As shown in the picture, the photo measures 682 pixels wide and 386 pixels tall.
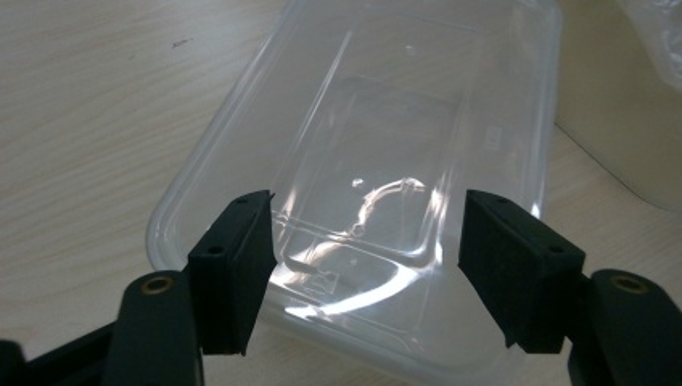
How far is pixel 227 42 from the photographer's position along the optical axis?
241 millimetres

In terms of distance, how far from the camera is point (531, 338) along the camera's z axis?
0.074 meters

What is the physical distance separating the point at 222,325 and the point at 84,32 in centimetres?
27.4

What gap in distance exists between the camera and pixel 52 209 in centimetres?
18.6

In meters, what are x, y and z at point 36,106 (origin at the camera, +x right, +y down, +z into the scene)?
(-0.191, -0.054, 0.216)

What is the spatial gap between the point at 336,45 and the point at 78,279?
20.3 centimetres

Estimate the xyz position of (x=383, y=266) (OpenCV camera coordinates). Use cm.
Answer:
(2.1, 3.6, 17.2)

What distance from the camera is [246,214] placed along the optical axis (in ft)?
0.285

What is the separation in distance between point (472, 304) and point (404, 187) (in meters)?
0.068

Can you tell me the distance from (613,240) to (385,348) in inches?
5.21

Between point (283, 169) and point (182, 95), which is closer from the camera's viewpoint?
point (283, 169)

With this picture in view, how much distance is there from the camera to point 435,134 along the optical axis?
8.18 inches

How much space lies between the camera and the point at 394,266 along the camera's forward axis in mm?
172

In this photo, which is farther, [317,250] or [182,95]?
[182,95]

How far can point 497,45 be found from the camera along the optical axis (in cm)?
24.0

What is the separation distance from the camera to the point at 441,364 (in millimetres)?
146

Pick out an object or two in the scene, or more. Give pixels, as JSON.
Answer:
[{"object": "clear lid", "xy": [378, 160]}]

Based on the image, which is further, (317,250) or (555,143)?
(555,143)
